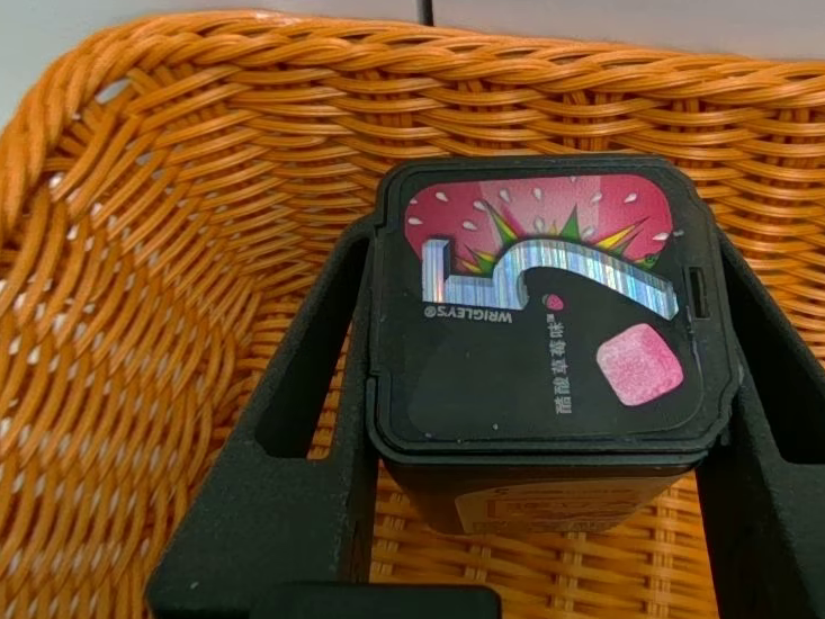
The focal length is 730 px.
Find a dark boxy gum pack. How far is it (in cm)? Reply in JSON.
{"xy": [557, 357], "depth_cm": 9.8}
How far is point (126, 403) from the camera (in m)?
0.181
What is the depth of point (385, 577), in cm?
18.9
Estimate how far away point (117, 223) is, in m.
0.179
